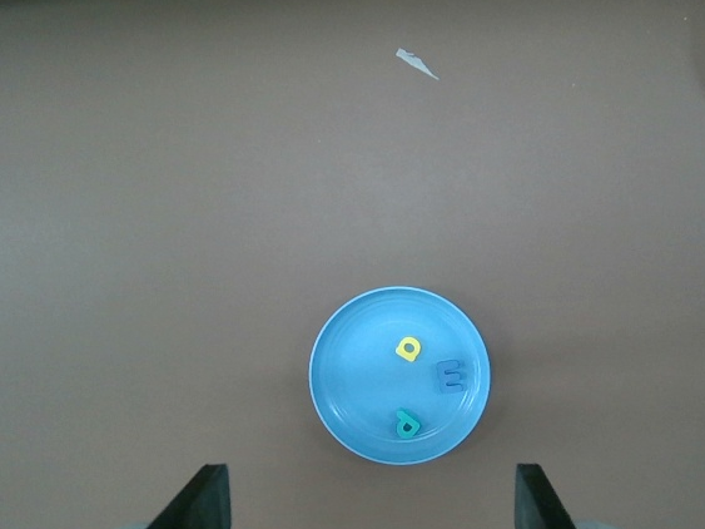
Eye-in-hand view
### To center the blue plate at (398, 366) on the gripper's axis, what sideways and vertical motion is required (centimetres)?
right: 0.3, down: 5.6

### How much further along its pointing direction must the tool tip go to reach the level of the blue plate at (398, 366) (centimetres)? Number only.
38.0

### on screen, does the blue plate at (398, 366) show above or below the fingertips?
above

